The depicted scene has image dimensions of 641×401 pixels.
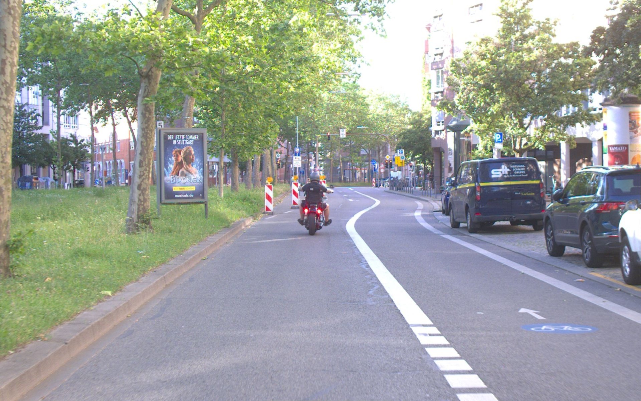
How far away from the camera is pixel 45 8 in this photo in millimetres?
58904

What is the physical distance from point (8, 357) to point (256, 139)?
37.6 meters

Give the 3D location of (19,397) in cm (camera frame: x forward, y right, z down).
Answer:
(747, -195, 130)

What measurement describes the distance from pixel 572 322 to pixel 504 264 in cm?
794

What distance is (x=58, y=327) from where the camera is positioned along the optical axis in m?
9.69

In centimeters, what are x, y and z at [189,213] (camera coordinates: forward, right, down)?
(2849, -321, 41)

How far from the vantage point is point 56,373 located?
27.9ft

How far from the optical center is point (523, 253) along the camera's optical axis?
73.1 feet

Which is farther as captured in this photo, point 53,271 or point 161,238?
point 161,238

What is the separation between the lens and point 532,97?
156ft

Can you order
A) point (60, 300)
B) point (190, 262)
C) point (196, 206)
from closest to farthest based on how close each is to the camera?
point (60, 300) < point (190, 262) < point (196, 206)

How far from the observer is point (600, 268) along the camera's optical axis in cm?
1824

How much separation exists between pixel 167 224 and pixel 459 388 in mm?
17176

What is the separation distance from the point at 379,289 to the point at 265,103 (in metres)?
31.9

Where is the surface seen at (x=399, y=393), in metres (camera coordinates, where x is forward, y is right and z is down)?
(7.92, 0.56, 1.35)

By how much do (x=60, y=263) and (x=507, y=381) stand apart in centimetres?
834

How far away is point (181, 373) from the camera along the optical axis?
859cm

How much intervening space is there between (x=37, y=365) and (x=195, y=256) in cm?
1048

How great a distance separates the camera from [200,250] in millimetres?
20449

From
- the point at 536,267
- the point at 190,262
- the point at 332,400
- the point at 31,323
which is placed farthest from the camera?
the point at 536,267

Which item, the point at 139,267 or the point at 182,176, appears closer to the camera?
the point at 139,267

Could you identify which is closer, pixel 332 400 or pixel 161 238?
pixel 332 400

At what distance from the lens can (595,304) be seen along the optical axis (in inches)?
532
